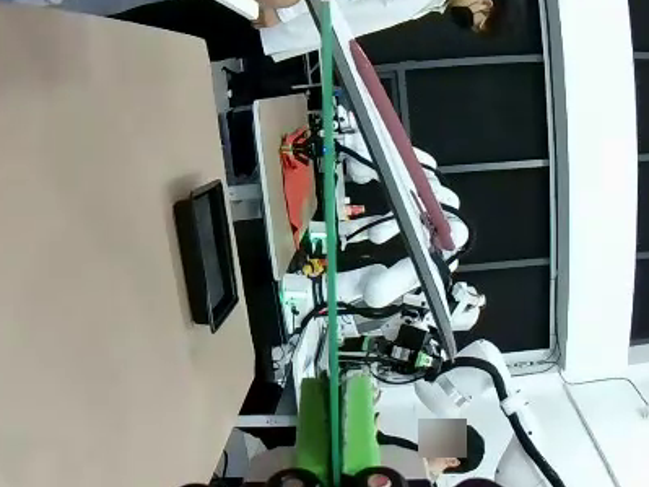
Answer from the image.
Looking at the surface at (x=176, y=303) and the surface at (x=69, y=108), the camera sits closer to the surface at (x=69, y=108).
The distance separating the surface at (x=300, y=341) and the surface at (x=69, y=108) is roughly 173.9 centimeters.
A straight line from the surface at (x=522, y=129) to the surface at (x=413, y=35) would be 112.0 centimeters long.
